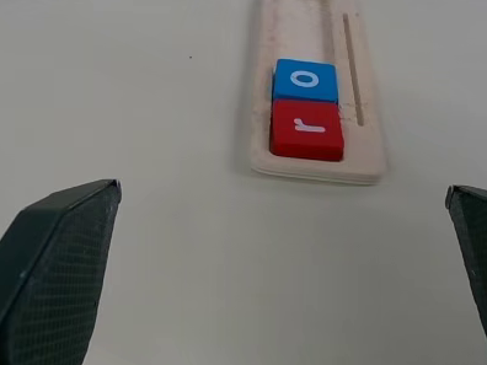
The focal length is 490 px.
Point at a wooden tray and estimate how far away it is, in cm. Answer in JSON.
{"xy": [368, 138], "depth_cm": 22.9}
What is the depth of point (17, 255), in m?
0.07
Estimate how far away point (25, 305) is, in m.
0.06
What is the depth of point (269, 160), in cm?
21.6
